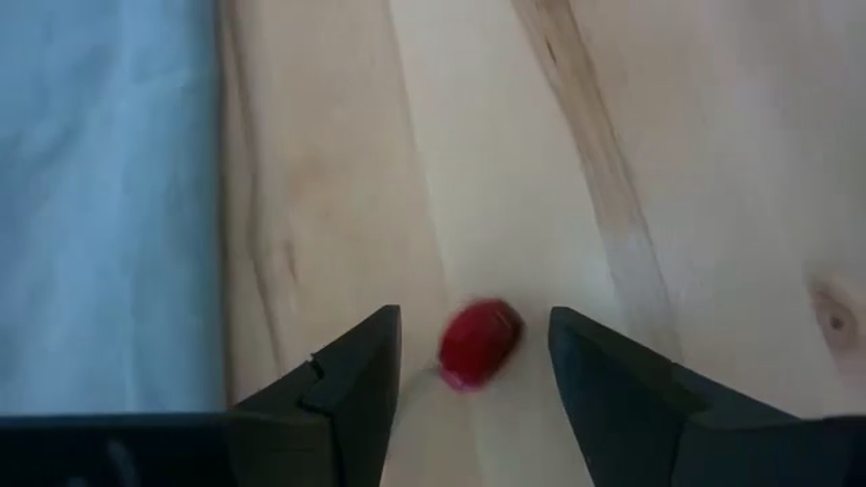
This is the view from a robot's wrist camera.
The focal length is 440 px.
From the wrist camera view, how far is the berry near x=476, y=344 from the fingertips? Roughly 0.006 m.
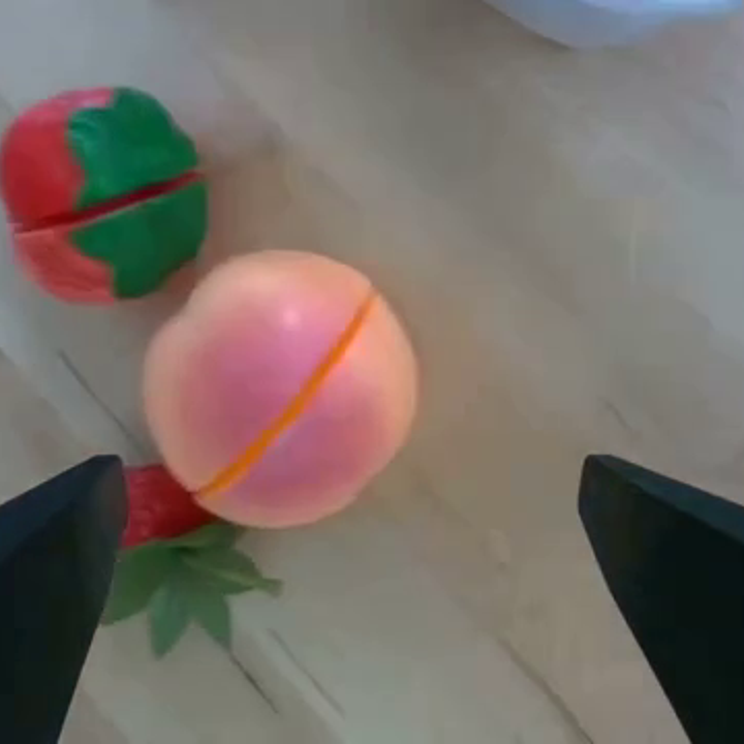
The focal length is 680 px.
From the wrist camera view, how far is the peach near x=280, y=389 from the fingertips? Roughly 0.022 m.
